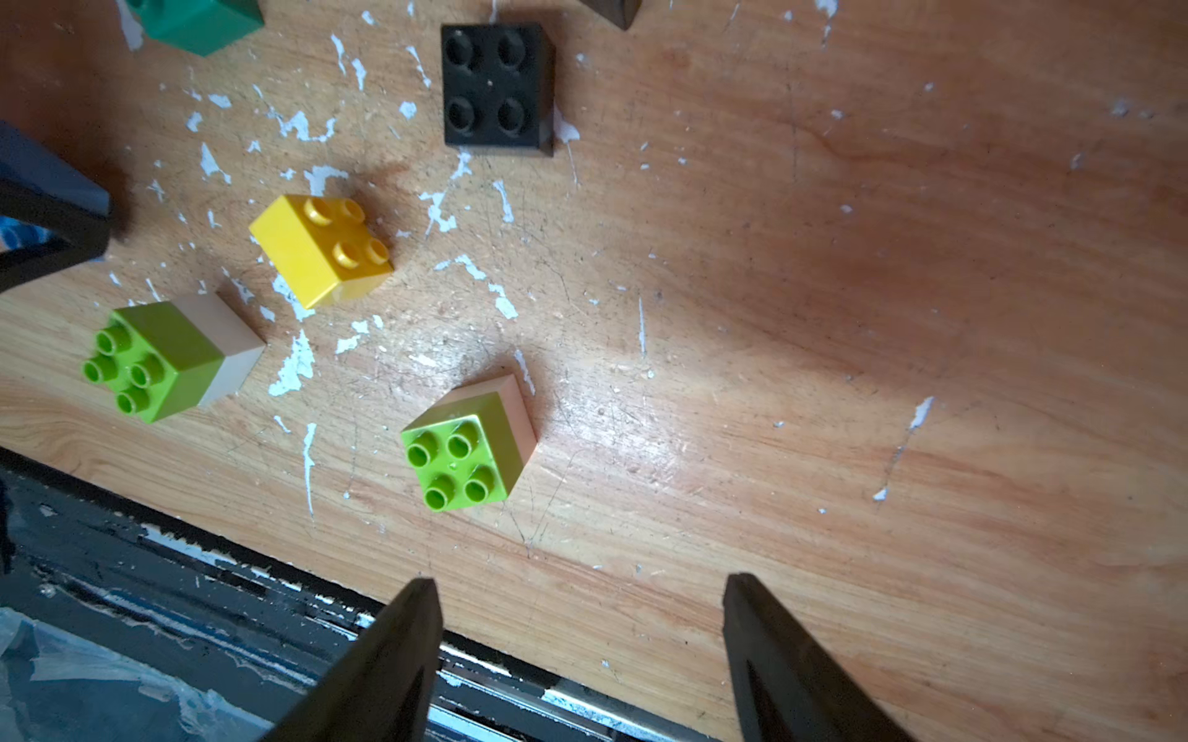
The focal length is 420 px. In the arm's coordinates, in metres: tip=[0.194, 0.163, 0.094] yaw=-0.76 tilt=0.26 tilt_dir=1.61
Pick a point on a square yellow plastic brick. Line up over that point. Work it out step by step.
Square yellow plastic brick: pixel (322, 247)
Going straight down, the gripper lands at: (622, 433)
Error right in the image ~ -0.101 m
Error up in the image ~ 0.070 m
Image right, in the arm's axes = (cos(yaw), sin(yaw)) = (cos(-0.76), sin(-0.76)) = (0.725, -0.689)
Image up, in the arm's axes = (-sin(yaw), cos(yaw)) = (0.689, 0.725)
Move = error right * image right + error up * image up = -0.101 * (0.725, -0.689) + 0.070 * (0.689, 0.725) = (-0.025, 0.120) m
Target = tip + move = (0.194, 0.163) + (-0.025, 0.120) = (0.169, 0.283) m
Length of the move = sqrt((-0.025)**2 + 0.120**2) = 0.123 m
Lined up before the move (within 0.02 m)? 0.123 >= 0.02, so no
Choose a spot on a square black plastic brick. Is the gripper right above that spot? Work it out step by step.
Square black plastic brick: pixel (498, 88)
Going straight down, the gripper lands at: (622, 433)
Error right in the image ~ -0.040 m
Error up in the image ~ 0.115 m
Image right, in the arm's axes = (cos(yaw), sin(yaw)) = (cos(-0.76), sin(-0.76)) = (0.725, -0.689)
Image up, in the arm's axes = (-sin(yaw), cos(yaw)) = (0.689, 0.725)
Move = error right * image right + error up * image up = -0.040 * (0.725, -0.689) + 0.115 * (0.689, 0.725) = (0.050, 0.111) m
Target = tip + move = (0.194, 0.163) + (0.050, 0.111) = (0.244, 0.274) m
Length of the move = sqrt(0.050**2 + 0.111**2) = 0.122 m
Lined up (within 0.02 m)? 0.122 >= 0.02, so no
